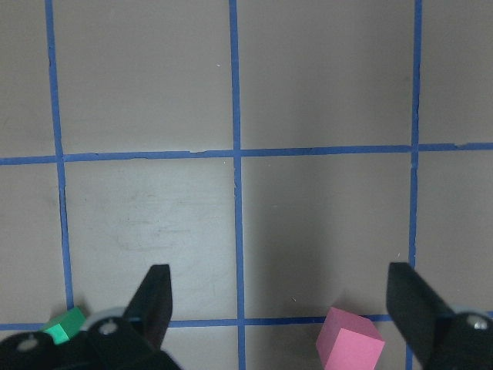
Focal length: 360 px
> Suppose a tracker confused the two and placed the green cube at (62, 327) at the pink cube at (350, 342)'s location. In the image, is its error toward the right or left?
right
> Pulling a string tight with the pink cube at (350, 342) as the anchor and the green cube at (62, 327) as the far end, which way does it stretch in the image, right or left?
left
